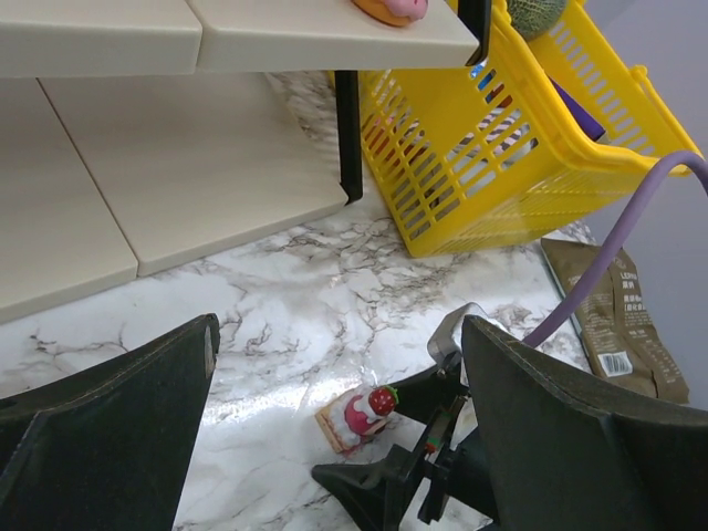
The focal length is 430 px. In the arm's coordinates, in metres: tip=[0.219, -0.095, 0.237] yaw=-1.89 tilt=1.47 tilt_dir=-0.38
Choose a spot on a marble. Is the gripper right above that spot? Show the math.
Marble: pixel (325, 309)
Going straight down, the gripper lands at: (202, 438)
Offset right in the picture: about 0.100 m
Offset up in the picture: about 0.138 m
Picture right, in the arm's axes = (cos(yaw), sin(yaw)) = (cos(-1.89), sin(-1.89)) = (-0.314, -0.949)
Picture up, in the arm's axes = (-sin(yaw), cos(yaw)) = (0.949, -0.314)
Move = offset right * picture right + offset up * picture up = 0.100 * (-0.314, -0.949) + 0.138 * (0.949, -0.314) = (0.100, -0.138) m
Target = tip + move = (0.219, -0.095) + (0.100, -0.138) = (0.319, -0.233) m
Distance to move = sqrt(0.100^2 + (-0.138)^2) = 0.170 m
Lined up (within 0.02 m)? 0.170 >= 0.02, so no
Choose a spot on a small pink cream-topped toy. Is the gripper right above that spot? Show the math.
Small pink cream-topped toy: pixel (357, 415)
Going straight down, the gripper lands at: (202, 438)
Offset right in the picture: about 0.112 m
Offset up in the picture: about 0.027 m
Picture right, in the arm's axes = (cos(yaw), sin(yaw)) = (cos(-1.89), sin(-1.89)) = (-0.314, -0.949)
Picture up, in the arm's axes = (-sin(yaw), cos(yaw)) = (0.949, -0.314)
Move = offset right * picture right + offset up * picture up = 0.112 * (-0.314, -0.949) + 0.027 * (0.949, -0.314) = (-0.010, -0.115) m
Target = tip + move = (0.219, -0.095) + (-0.010, -0.115) = (0.209, -0.210) m
Distance to move = sqrt((-0.010)^2 + (-0.115)^2) = 0.115 m
Lined up (within 0.02 m)? 0.115 >= 0.02, so no
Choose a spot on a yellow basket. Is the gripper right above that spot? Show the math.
Yellow basket: pixel (476, 174)
Going straight down, the gripper lands at: (202, 438)
Offset right in the picture: about 0.187 m
Offset up in the picture: about 0.241 m
Picture right, in the arm's axes = (cos(yaw), sin(yaw)) = (cos(-1.89), sin(-1.89)) = (-0.314, -0.949)
Picture up, in the arm's axes = (-sin(yaw), cos(yaw)) = (0.949, -0.314)
Move = offset right * picture right + offset up * picture up = 0.187 * (-0.314, -0.949) + 0.241 * (0.949, -0.314) = (0.170, -0.253) m
Target = tip + move = (0.219, -0.095) + (0.170, -0.253) = (0.389, -0.348) m
Distance to move = sqrt(0.170^2 + (-0.253)^2) = 0.305 m
Lined up (within 0.02 m)? 0.305 >= 0.02, so no
